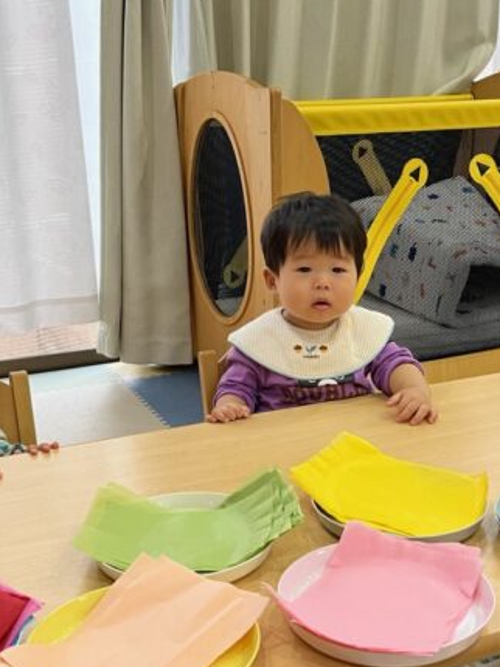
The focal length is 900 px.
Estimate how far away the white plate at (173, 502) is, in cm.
91.7
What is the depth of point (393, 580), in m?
0.851
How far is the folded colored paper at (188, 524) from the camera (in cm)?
95.6
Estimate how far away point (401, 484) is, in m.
1.043
